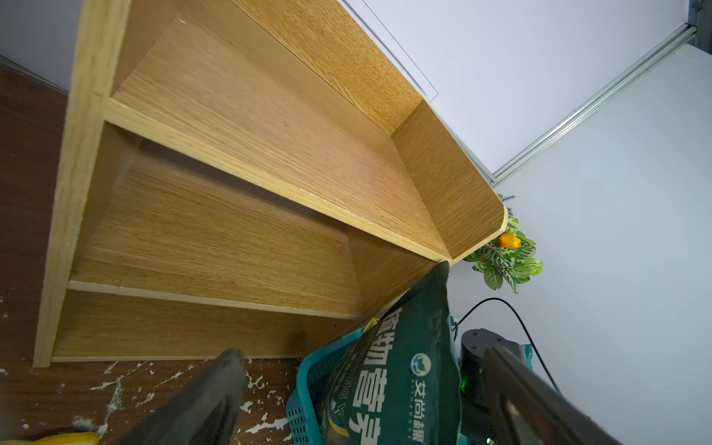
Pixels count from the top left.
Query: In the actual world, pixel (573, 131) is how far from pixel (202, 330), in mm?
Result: 1077
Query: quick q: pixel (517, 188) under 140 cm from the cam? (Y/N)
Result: Y
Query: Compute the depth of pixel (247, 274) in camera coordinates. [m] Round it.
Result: 0.27
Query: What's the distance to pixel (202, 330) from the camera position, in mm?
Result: 347
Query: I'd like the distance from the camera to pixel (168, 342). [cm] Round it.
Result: 32
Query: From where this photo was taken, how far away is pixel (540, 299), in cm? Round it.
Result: 72
